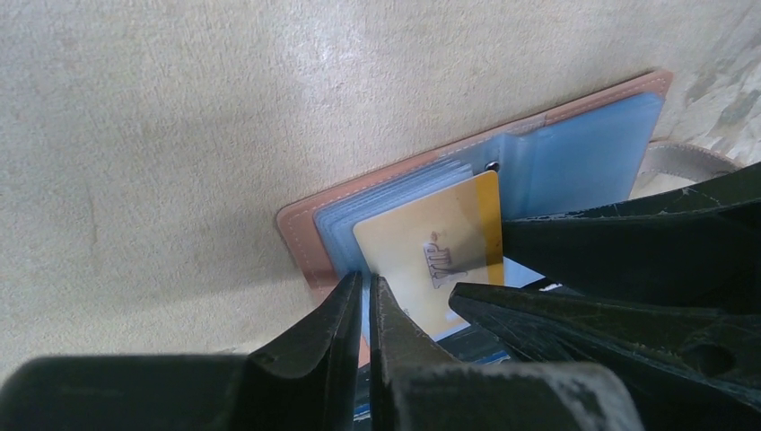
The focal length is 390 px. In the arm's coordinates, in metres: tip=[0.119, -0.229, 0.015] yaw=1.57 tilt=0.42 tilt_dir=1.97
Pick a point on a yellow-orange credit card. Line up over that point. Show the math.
Yellow-orange credit card: pixel (432, 241)
Going straight down, the gripper lands at: (356, 263)
Gap right in the image ≈ 0.026 m
Gap up in the image ≈ 0.013 m
Image right, in the arm's axes = (cos(yaw), sin(yaw)) = (cos(1.57), sin(1.57)) = (0.001, 1.000)
Image up, in the arm's axes = (-sin(yaw), cos(yaw)) = (-1.000, 0.001)
Move = gap right × image right + gap up × image up = 0.026 × (0.001, 1.000) + 0.013 × (-1.000, 0.001) = (-0.013, 0.026) m
Target = tip + move = (0.119, -0.229) + (-0.013, 0.026) = (0.106, -0.203) m
Length of the move = √((-0.013)² + 0.026²) = 0.029 m
Lined up already (within 0.02 m)? 0.029 ≥ 0.02, so no
